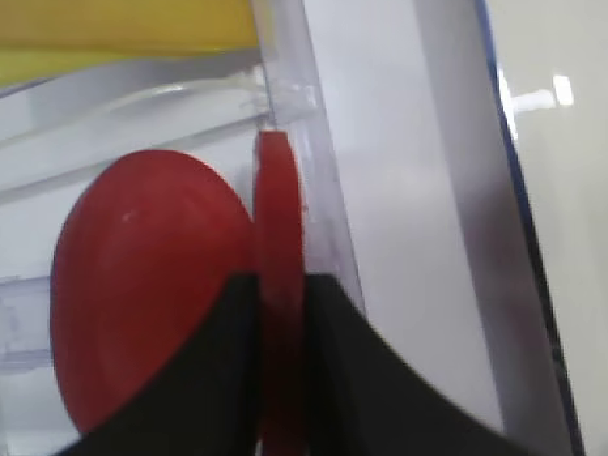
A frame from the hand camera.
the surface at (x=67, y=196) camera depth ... 10 inches
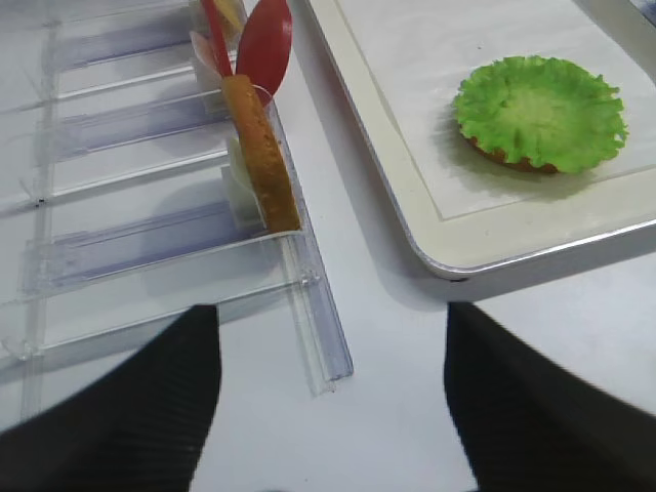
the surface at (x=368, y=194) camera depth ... 14 inches
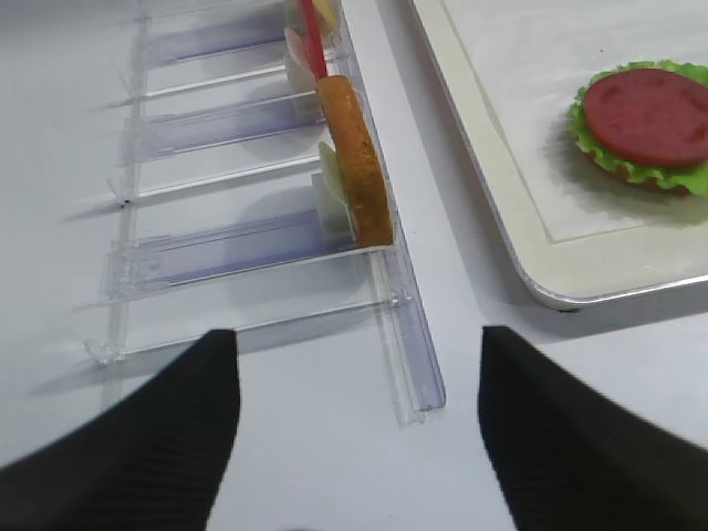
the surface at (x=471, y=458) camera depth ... 10 inches
